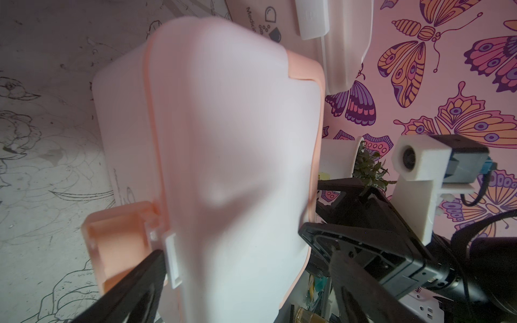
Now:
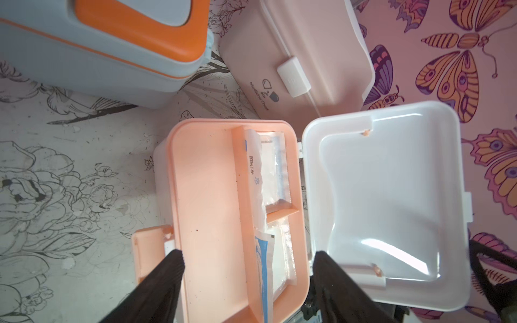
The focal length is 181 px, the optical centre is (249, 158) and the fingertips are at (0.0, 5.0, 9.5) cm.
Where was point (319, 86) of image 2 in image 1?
[337, 33]
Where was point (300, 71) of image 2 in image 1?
[324, 3]
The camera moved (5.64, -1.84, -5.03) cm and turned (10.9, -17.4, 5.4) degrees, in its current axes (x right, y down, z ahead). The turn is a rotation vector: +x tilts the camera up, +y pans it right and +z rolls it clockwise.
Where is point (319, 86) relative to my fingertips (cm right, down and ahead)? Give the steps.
In image 1: (337, 33)
Lens distortion: small
With the camera's turn undone = (337, 33) rotated by (-10.9, 17.4, -5.4) degrees = (389, 49)
Shift in x = 389 - 319 = 70 px
Pixels from centre = 389 - 249 = 140 px
Depth = (focal length * move right - pixels from centre * move ahead) / shift = (181 * 5.64 - 140 * (-5.03)) / 70 = (1020.84 - (-704.2)) / 70 = 1725.04 / 70 = 24.6 cm
Right of the camera ~ 9.5 cm
Down from the camera ~ -9.2 cm
Offset = (right, down, depth) - fingertips = (9.5, -9.2, 24.6) - (0.0, 5.0, 9.5) = (9.5, -14.2, 15.1) cm
If I closed now, would that point be between the fingertips? no
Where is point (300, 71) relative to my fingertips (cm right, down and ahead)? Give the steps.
In image 1: (324, 3)
Lens distortion: small
With the camera's turn undone = (324, 3) rotated by (-10.9, 17.4, -5.4) degrees = (367, 27)
Shift in x = 367 - 300 = 67 px
Pixels from centre = 367 - 249 = 118 px
Depth = (focal length * move right - pixels from centre * move ahead) / shift = (181 * 5.64 - 118 * (-5.03)) / 67 = (1020.84 - (-593.54)) / 67 = 1614.38 / 67 = 24.1 cm
Right of the camera ~ 6.7 cm
Down from the camera ~ -10.8 cm
Offset = (right, down, depth) - fingertips = (6.7, -10.8, 24.1) - (0.0, 5.0, 9.5) = (6.7, -15.8, 14.6) cm
If I closed now, would that point be between the fingertips? no
